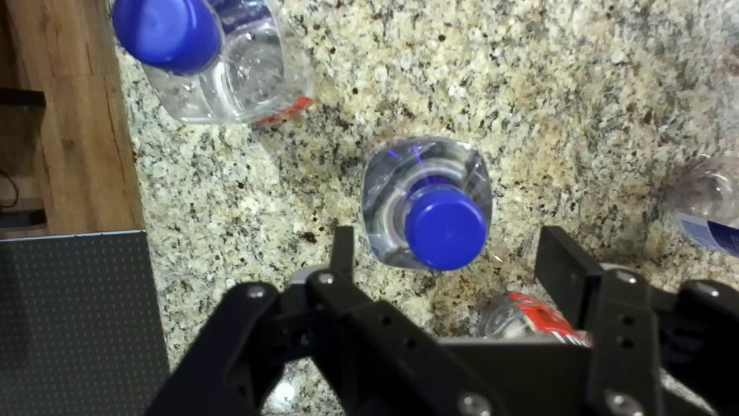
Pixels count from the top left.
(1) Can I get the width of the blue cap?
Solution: 28 millimeters
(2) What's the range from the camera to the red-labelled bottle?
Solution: 300 millimeters
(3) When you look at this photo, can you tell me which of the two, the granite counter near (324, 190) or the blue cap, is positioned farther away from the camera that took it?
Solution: the granite counter
